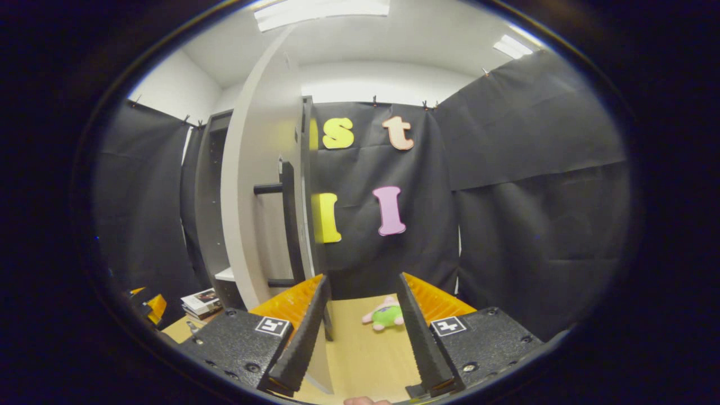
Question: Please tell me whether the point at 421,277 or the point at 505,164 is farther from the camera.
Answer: The point at 421,277 is farther.

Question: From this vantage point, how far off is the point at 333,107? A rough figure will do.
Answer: Roughly 106 cm.

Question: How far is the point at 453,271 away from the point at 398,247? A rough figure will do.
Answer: The distance is about 46 cm.

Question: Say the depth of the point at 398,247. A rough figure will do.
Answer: 102 cm.

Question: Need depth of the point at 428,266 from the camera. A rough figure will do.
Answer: About 103 cm from the camera.

